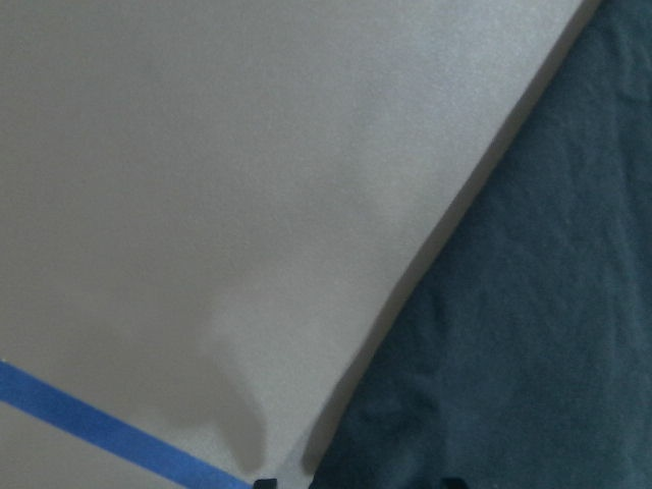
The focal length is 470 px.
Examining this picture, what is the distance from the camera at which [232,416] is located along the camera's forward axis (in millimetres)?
152

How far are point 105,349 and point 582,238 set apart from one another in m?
0.172

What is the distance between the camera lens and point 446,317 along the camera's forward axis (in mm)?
168

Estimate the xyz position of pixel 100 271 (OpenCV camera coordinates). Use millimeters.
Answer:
(-63, 7, 132)

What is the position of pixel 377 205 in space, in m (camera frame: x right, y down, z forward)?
(0.017, -0.014, 0.157)

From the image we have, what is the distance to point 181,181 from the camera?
0.446 feet

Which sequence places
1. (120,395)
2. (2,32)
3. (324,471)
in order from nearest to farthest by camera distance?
(2,32) → (120,395) → (324,471)

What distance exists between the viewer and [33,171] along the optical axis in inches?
4.84

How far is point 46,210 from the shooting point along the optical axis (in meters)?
0.125

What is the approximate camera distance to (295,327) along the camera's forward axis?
0.155m

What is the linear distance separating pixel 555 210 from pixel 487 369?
2.55 inches

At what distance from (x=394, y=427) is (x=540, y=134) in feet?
0.384

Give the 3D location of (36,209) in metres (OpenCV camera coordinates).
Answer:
(-0.076, -0.010, 0.125)

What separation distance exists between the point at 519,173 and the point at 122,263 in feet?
0.447

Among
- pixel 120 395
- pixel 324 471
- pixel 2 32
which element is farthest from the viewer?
pixel 324 471

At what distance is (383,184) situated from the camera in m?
0.157

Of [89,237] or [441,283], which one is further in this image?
[441,283]

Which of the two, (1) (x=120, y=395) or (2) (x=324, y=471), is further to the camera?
(2) (x=324, y=471)

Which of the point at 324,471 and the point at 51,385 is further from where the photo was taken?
the point at 324,471

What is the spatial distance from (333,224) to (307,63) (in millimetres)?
50

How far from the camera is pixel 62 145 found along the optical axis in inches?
4.89

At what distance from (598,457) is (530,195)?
0.383 ft

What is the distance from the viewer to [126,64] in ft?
0.414
